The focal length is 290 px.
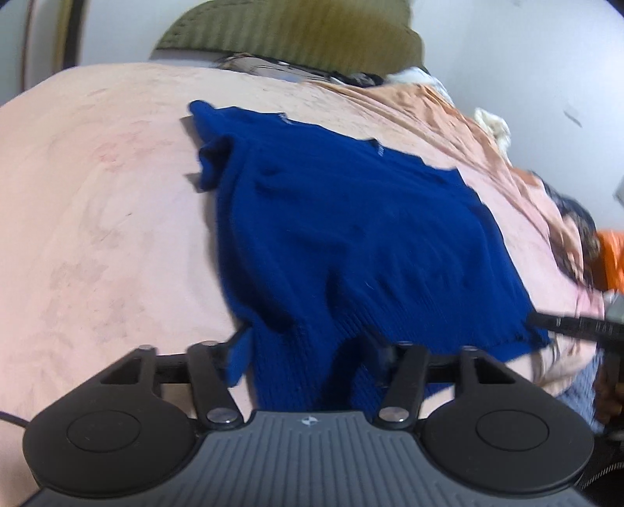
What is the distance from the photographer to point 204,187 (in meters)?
0.234

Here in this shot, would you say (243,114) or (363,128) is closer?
(243,114)

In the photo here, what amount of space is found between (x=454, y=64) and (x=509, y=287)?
2599 mm

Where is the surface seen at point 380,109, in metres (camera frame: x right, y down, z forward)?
(0.205, -0.420, 0.731)

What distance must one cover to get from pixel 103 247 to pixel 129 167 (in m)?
0.109

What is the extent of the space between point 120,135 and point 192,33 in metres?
1.279

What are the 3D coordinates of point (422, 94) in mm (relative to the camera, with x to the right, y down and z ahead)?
(413, -584, 870)

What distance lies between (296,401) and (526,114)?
2453 millimetres

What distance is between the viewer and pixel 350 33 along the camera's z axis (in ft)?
4.571

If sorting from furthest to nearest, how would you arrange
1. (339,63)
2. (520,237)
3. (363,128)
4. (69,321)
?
1. (339,63)
2. (363,128)
3. (520,237)
4. (69,321)

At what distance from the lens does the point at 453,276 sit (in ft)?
0.800

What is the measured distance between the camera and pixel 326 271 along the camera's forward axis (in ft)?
0.596

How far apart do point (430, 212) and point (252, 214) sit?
0.683 feet

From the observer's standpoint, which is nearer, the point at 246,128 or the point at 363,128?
the point at 246,128

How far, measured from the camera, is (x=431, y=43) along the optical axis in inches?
66.07

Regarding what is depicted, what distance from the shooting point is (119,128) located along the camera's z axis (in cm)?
27.3

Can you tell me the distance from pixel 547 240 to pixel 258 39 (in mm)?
1565

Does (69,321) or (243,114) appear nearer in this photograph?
(69,321)

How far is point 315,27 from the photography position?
1289mm

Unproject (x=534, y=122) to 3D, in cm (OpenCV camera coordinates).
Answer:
(168.5, -100.3, 149.3)

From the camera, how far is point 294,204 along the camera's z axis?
0.229 metres

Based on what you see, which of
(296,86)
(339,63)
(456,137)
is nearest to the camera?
(296,86)

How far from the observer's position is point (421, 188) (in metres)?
0.349
